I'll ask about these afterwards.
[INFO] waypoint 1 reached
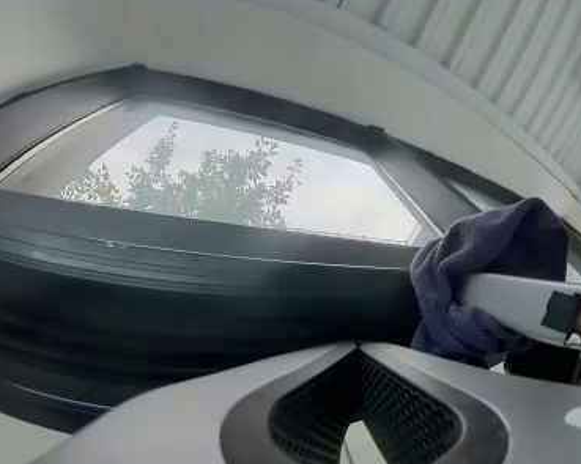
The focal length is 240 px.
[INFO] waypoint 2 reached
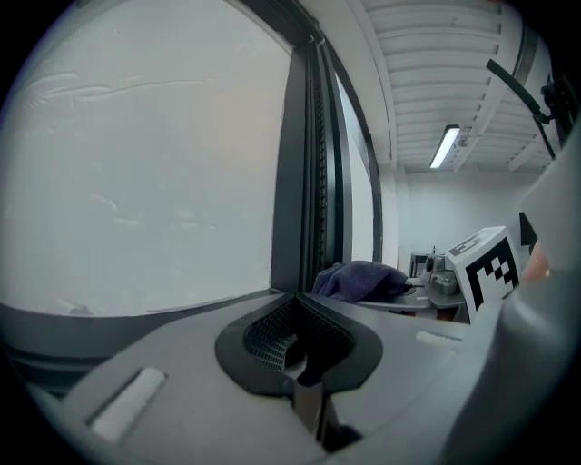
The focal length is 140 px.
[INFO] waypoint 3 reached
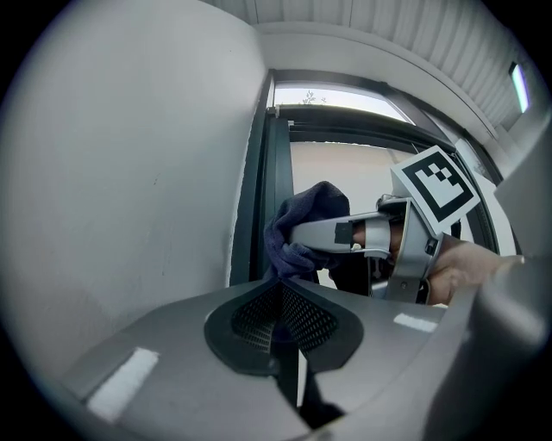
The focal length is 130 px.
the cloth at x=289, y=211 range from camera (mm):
140
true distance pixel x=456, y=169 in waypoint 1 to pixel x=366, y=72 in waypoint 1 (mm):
682
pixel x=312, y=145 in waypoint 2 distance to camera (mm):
185
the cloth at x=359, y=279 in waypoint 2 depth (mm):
120
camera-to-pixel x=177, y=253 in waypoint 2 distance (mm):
108
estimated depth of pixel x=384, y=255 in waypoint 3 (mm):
89
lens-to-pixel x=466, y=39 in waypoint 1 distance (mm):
772
